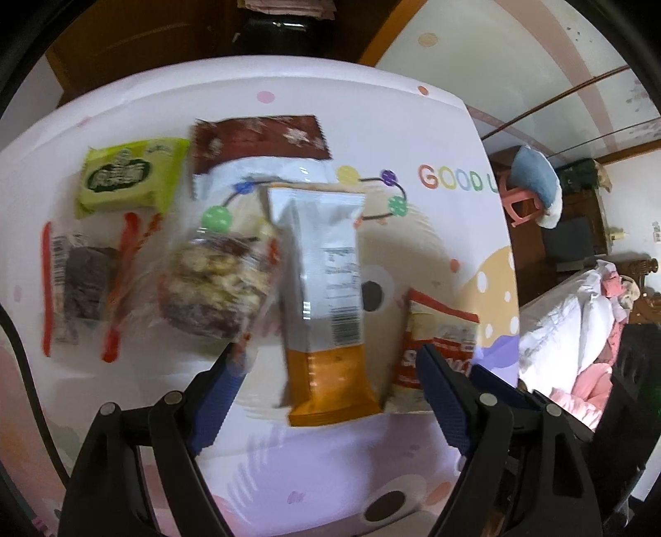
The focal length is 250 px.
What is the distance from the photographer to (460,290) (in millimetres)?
176

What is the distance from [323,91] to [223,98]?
7.3cm

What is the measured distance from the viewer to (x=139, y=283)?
4.26 inches

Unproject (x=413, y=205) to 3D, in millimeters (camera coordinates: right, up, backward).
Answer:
(60, 52, -167)

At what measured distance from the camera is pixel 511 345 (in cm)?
20.0

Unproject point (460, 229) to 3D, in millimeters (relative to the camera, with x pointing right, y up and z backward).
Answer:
(105, 41, -181)

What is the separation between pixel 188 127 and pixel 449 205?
196 mm

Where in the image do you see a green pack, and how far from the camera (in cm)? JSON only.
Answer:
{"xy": [130, 177], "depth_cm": 9.5}

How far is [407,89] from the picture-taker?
179 millimetres

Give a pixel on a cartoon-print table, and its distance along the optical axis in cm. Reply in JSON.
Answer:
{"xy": [434, 136], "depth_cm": 18.2}

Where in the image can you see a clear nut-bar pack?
(215, 284)

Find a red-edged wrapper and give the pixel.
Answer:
(78, 284)

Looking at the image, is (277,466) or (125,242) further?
(277,466)

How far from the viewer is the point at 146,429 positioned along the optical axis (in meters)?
0.056

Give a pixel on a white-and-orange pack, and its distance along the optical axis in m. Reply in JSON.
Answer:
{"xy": [326, 289], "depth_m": 0.126}

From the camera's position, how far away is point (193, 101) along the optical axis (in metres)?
0.121

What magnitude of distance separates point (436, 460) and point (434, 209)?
0.210 m

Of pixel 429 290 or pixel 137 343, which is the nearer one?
pixel 137 343

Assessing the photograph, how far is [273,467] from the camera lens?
4.96 inches

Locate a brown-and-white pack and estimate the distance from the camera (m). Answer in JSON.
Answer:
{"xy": [256, 144], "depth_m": 0.123}

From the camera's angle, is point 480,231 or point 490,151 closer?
point 480,231

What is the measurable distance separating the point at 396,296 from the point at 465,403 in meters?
0.093

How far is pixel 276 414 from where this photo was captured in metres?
0.130
